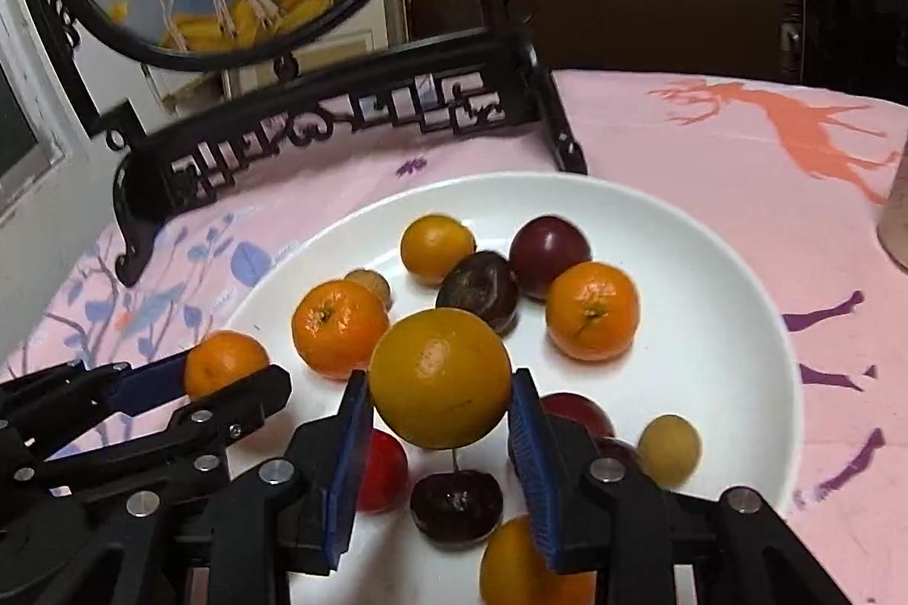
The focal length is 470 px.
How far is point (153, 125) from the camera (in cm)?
112.4
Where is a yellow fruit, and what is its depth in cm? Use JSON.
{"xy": [527, 599], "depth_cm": 10.5}
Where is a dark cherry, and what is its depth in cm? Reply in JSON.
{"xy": [456, 507], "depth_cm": 13.7}
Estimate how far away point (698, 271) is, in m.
0.19
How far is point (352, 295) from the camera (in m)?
0.20
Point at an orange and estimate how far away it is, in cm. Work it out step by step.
Position in the image: (591, 299)
Endpoints: (592, 262), (592, 361)
Span in the image = 361 - 262 = 99 px
Physical span ≈ 4.0 cm
Distance from the camera = focal length · physical span / span in the image = 470 · 4.0 / 99 = 19.0 cm
